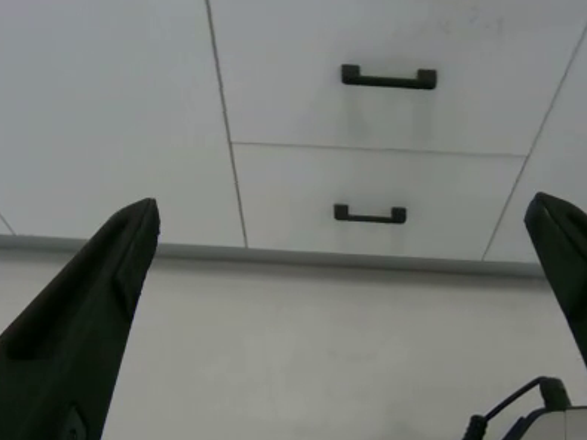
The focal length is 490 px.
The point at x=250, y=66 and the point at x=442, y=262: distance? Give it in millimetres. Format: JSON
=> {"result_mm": 462}
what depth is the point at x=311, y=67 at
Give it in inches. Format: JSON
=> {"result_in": 19.5}
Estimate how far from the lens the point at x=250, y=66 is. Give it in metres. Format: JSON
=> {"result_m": 0.502}
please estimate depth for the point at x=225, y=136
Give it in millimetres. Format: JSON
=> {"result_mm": 571}
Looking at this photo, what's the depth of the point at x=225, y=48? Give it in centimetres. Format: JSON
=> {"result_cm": 49.2}
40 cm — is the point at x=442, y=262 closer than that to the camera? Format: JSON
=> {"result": false}
